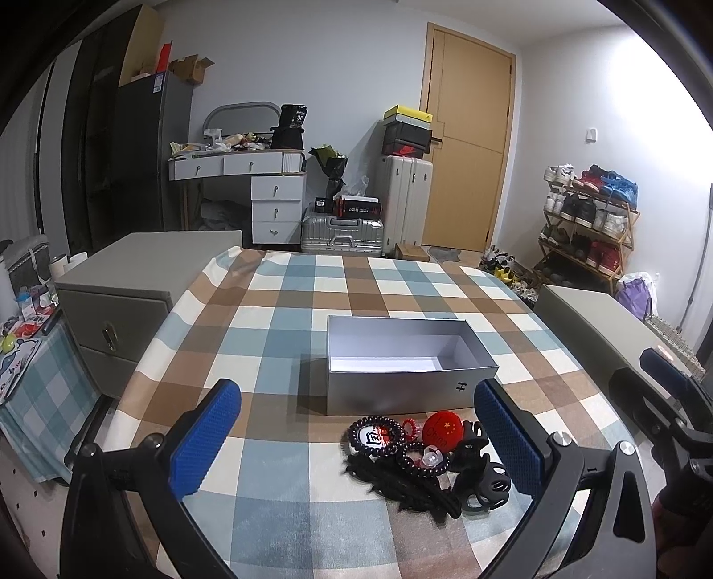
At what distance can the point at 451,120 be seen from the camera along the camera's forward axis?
182.8 cm

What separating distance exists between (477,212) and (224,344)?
2.490 m

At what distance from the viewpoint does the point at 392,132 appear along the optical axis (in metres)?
1.613

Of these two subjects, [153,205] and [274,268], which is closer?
[274,268]

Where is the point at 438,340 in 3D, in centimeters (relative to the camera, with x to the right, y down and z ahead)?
(10.9, 4.9, 35.5)

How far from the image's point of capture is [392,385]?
0.827 ft

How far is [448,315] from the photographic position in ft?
1.566

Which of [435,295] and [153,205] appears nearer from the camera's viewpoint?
[435,295]

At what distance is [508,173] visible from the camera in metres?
2.075

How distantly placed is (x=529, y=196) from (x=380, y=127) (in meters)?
1.372

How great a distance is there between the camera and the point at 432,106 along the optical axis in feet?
5.762

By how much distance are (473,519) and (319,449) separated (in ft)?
0.520

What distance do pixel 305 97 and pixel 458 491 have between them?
231.1 centimetres

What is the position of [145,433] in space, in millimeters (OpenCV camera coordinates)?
(-218, 133, 196)

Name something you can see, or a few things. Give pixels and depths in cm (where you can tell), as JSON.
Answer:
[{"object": "dark bead bracelet", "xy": [377, 434]}, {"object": "red round pin", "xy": [440, 430], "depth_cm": 23.0}, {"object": "counter", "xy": [276, 311], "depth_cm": 43.0}, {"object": "open silver box", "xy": [401, 369]}]

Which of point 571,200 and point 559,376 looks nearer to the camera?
point 559,376

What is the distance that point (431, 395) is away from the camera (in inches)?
10.51

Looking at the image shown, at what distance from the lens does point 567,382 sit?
1.075ft
